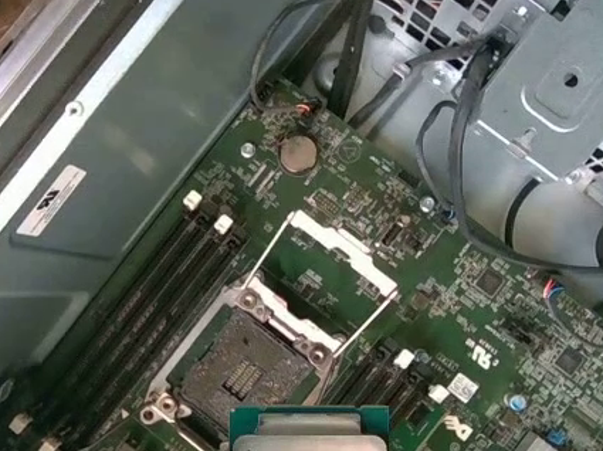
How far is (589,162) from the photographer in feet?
1.017

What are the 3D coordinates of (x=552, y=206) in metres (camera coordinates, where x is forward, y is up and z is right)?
(0.320, 0.010, 0.140)

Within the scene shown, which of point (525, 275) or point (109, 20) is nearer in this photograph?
point (109, 20)

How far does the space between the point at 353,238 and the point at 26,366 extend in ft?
0.619

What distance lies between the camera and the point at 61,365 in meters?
0.297

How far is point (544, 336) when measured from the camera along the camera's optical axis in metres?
0.299

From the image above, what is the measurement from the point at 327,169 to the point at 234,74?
71 millimetres

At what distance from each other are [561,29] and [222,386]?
0.744ft

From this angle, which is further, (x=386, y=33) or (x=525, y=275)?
(x=386, y=33)

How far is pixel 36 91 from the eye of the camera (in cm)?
15.8

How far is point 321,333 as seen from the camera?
0.937 feet

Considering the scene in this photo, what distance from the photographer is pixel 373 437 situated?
0.157 metres

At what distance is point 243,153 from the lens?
1.009 feet

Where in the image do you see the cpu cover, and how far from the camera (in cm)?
(341, 244), 29.9 cm

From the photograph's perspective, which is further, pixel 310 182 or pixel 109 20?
pixel 310 182

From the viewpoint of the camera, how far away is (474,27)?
0.275 metres

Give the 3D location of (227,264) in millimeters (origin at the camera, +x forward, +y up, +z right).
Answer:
(299, -21, -39)

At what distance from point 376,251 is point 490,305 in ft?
0.218
